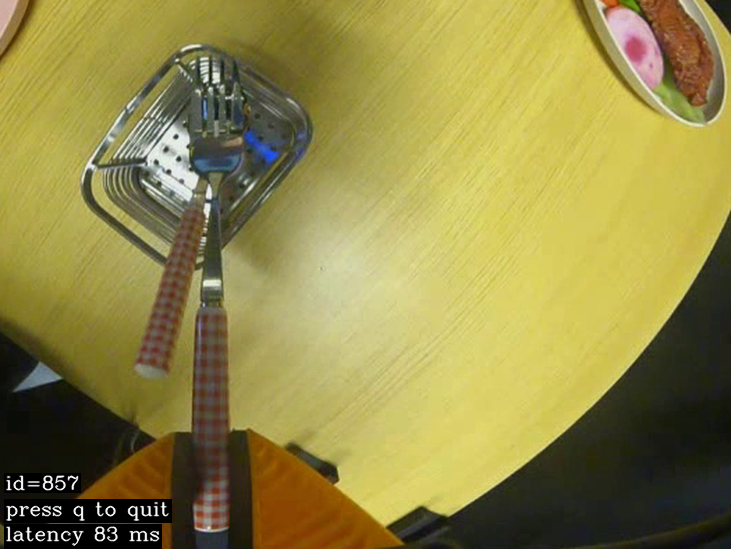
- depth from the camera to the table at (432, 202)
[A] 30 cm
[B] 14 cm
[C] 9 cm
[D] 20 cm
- [A]
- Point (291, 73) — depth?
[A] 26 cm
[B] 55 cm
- [A]
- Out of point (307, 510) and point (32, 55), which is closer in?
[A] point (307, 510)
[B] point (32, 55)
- [A]
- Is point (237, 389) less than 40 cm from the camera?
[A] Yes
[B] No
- [A]
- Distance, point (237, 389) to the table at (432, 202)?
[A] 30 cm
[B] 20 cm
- [B]
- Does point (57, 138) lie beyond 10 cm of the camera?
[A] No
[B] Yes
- [B]
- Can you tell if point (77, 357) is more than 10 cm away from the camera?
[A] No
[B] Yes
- [B]
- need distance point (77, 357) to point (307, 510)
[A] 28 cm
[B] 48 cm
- [A]
